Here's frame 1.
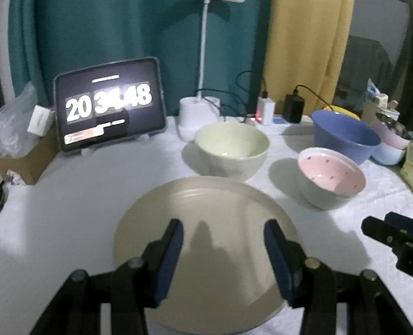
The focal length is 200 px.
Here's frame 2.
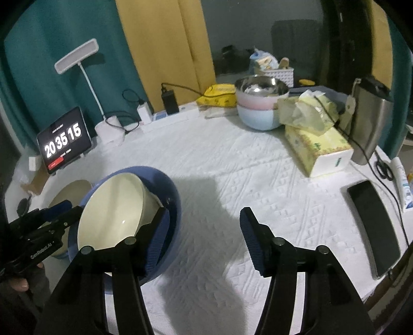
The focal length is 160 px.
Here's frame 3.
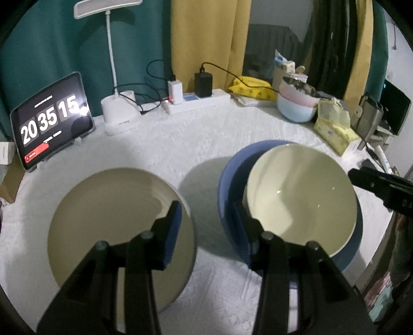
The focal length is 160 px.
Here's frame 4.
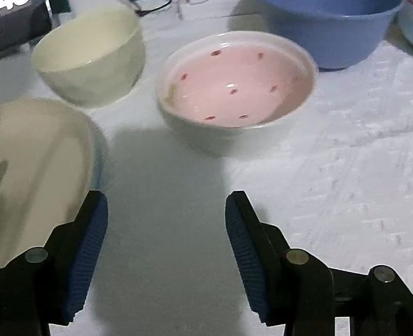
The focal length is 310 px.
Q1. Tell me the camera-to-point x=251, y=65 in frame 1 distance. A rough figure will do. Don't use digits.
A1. Forty-seven centimetres.

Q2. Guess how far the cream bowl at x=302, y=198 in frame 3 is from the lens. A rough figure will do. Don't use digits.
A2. Sixteen centimetres.

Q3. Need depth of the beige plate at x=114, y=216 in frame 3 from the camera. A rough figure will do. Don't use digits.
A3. Eighteen centimetres.

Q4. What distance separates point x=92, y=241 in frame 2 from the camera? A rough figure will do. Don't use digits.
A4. Fourteen centimetres.

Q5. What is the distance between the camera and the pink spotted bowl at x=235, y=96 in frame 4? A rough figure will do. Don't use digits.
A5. Twenty-seven centimetres.

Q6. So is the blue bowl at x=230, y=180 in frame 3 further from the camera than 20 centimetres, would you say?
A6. No.

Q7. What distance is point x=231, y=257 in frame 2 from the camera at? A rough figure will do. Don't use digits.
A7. Seventeen centimetres.

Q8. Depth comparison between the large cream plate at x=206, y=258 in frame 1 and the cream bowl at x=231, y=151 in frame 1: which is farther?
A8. The cream bowl.

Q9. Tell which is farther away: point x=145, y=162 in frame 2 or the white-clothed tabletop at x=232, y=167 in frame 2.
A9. Point x=145, y=162 in frame 2.

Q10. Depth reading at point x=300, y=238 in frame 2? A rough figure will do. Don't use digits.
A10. Sixteen centimetres.

